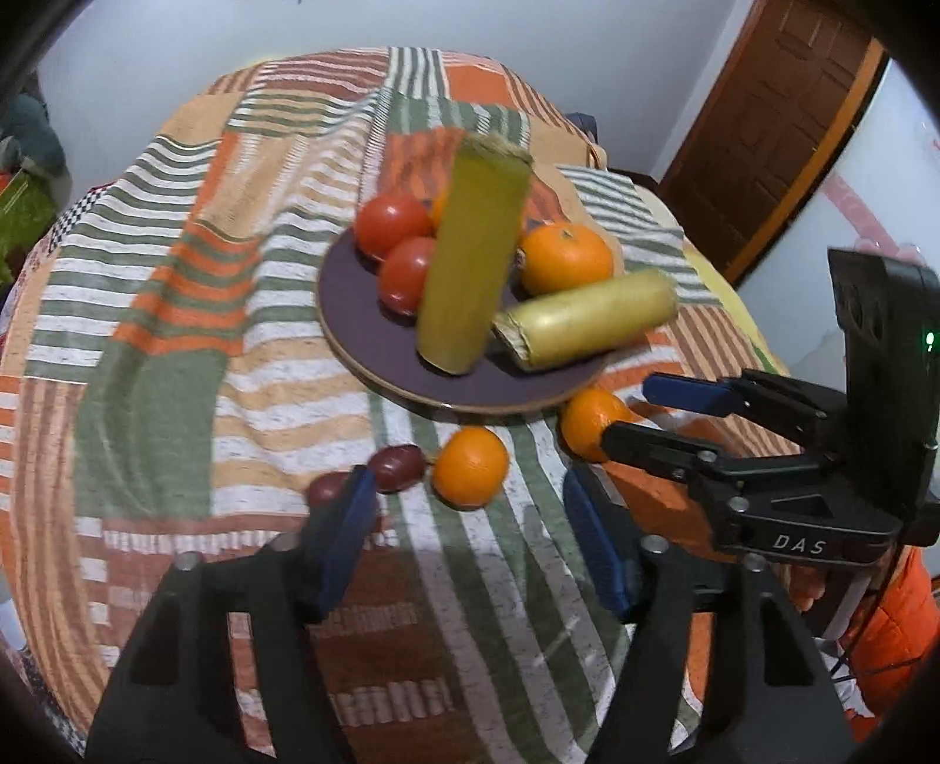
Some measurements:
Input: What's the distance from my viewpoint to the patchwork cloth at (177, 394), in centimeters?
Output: 14.1 cm, roughly.
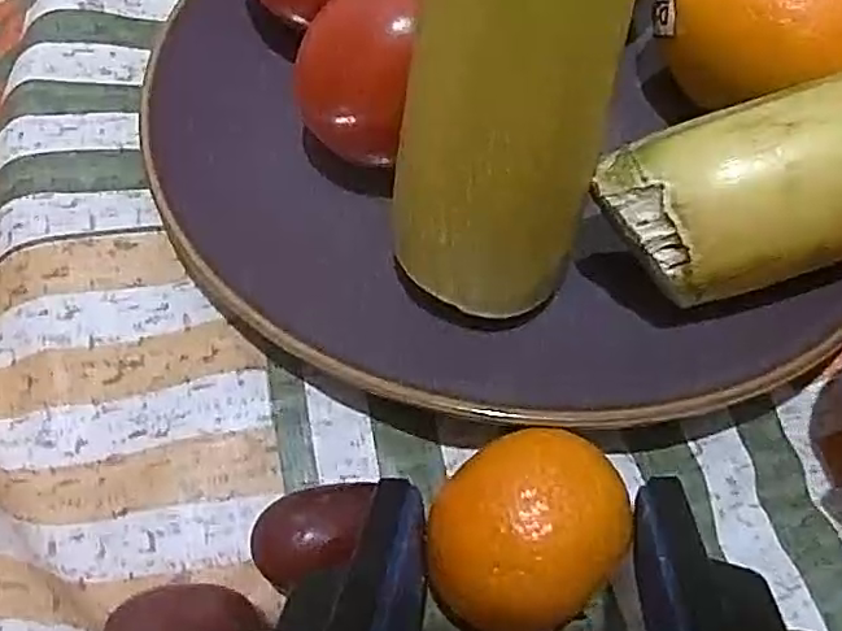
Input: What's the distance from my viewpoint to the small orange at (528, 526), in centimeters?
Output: 10.7 cm, roughly.
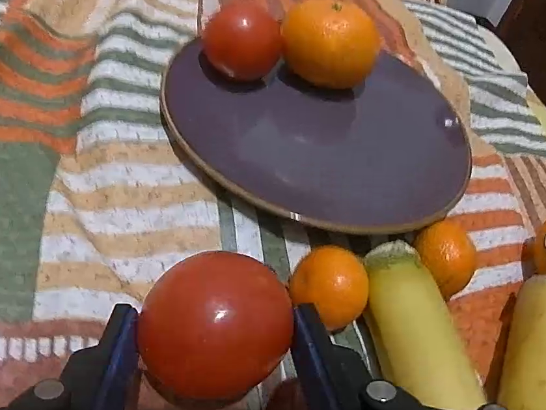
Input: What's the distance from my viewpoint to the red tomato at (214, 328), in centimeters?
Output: 9.6 cm, roughly.
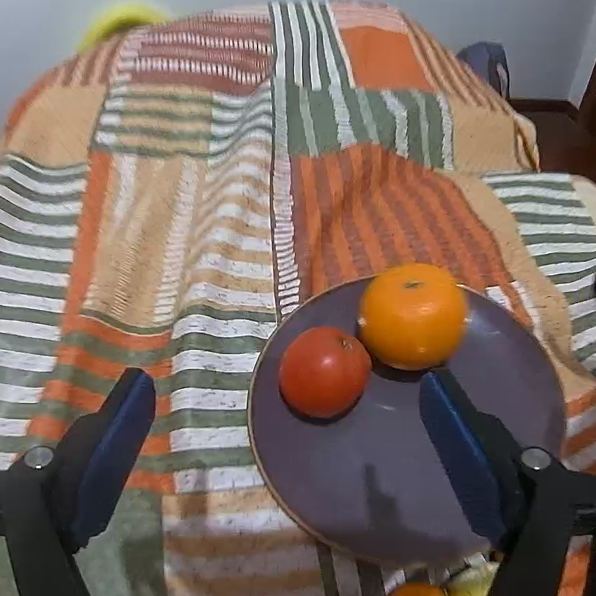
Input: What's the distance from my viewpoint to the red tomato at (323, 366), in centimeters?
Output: 20.4 cm, roughly.
